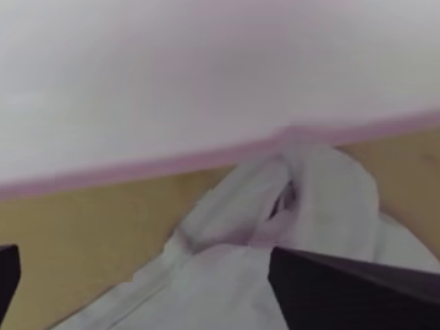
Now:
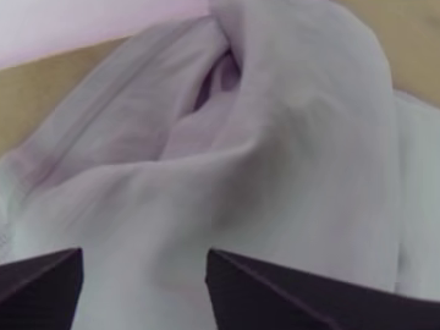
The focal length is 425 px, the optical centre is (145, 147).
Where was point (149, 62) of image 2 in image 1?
[247, 184]
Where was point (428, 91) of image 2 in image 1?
[410, 211]
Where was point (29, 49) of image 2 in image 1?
[179, 165]
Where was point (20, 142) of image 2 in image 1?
[176, 223]
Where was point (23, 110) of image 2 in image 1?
[177, 205]
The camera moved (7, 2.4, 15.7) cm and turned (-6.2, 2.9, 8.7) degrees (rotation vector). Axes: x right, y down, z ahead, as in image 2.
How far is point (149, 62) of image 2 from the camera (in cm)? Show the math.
Match in image 1: (247, 184)
Lens distortion: small
With the camera's turn undone = (247, 184) rotated by (6.2, -2.9, -8.7) degrees = (225, 124)
Shift in x = 225 - 149 = 76 px
Pixels from centre = 225 - 145 = 80 px
Depth = (focal length · move right - pixels from centre · move ahead) / shift = (425 · 7 - 80 · 15.7) / 76 = (2975 - 1256) / 76 = 1719 / 76 = 22.6 cm
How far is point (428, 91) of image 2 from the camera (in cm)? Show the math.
Match in image 1: (410, 211)
Lens distortion: too large to triangulate
Estimated depth ≈ 24.5 cm
